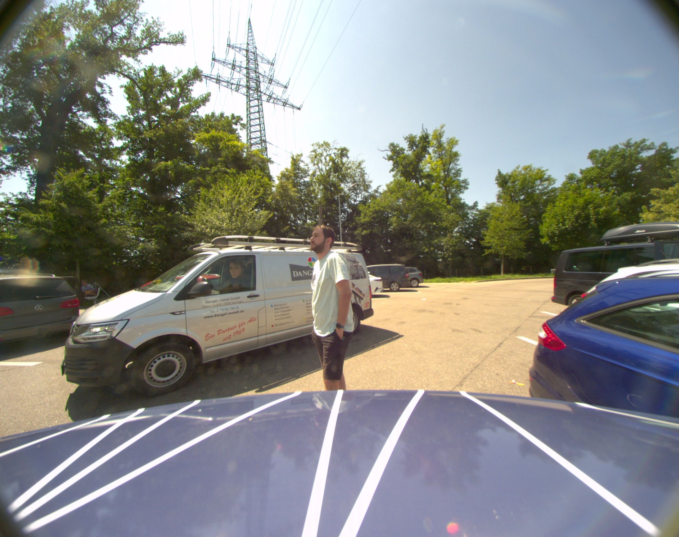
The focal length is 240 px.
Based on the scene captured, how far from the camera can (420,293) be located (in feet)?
47.3

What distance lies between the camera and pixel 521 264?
3646 cm

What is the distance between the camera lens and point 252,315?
12.2 feet

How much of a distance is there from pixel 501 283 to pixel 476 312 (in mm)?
14414

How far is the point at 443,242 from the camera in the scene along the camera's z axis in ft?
102

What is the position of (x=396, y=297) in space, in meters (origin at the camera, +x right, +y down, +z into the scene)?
(2.91, 1.40, 12.48)

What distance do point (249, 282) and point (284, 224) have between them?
71.6 feet

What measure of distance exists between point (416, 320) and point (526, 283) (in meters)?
17.0

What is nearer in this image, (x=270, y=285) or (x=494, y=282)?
(x=270, y=285)

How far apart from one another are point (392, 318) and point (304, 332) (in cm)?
605

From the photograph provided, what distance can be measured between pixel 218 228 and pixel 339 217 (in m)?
20.1

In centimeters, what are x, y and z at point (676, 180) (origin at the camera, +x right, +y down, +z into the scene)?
(1960, -528, 1391)

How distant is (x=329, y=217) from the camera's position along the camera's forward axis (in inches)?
1143

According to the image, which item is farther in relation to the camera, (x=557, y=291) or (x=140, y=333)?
(x=557, y=291)

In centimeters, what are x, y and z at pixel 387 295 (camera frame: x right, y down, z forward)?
(267, 140, 1376)

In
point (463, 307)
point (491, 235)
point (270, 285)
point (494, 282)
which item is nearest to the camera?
point (270, 285)

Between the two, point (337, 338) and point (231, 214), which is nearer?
point (337, 338)

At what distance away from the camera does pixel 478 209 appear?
38799 mm

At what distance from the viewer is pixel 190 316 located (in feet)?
10.4

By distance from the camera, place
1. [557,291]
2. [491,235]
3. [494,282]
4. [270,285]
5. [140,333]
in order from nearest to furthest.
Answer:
[140,333] < [270,285] < [557,291] < [494,282] < [491,235]

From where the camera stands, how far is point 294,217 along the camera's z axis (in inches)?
1032

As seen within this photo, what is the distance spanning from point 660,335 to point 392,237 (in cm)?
2638

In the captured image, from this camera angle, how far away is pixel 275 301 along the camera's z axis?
3986 millimetres
